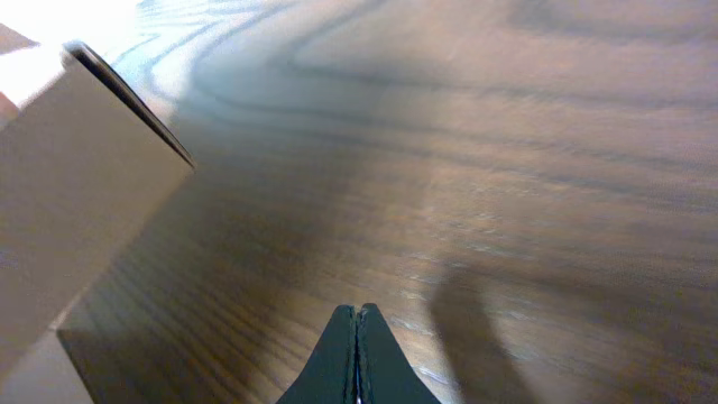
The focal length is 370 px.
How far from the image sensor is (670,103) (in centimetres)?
9.9

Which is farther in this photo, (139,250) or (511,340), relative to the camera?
(139,250)

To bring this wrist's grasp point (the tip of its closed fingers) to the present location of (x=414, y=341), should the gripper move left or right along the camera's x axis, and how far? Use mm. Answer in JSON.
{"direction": "right", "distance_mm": 19}

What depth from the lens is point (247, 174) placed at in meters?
0.193

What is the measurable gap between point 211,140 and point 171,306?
100 mm

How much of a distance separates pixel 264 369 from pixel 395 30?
6.22 inches

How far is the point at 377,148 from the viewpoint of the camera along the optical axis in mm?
150

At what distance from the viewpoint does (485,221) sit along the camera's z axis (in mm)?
115

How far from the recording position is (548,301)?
0.323ft

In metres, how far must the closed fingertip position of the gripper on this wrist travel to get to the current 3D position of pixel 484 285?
0.042

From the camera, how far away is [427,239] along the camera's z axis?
0.407 ft

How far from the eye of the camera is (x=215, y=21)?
0.287 metres

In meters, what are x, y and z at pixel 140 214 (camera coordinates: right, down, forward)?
(-0.060, 0.004, 0.102)

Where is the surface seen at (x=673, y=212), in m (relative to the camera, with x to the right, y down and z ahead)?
(0.080, 0.003, 0.090)

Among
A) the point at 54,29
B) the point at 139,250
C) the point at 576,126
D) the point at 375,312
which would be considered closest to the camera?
the point at 375,312

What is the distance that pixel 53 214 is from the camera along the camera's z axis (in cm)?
8.9

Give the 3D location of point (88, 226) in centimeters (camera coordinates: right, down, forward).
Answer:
(-7.0, 0.7, 9.4)

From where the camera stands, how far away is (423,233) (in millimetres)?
126

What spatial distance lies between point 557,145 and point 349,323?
0.083 metres

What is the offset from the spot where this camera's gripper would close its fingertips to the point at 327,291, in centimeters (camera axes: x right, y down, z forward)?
(-1.1, 0.0, 4.5)

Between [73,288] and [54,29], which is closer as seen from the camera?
[73,288]

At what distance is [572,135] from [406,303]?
7.4 centimetres

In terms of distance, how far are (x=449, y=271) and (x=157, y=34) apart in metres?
0.377

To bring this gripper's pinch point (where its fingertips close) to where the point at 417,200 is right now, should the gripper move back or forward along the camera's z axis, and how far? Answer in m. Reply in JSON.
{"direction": "forward", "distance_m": 0.037}

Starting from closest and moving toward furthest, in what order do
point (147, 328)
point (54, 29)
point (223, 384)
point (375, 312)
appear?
point (375, 312), point (223, 384), point (147, 328), point (54, 29)

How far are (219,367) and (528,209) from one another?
139 millimetres

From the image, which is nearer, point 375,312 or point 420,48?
point 375,312
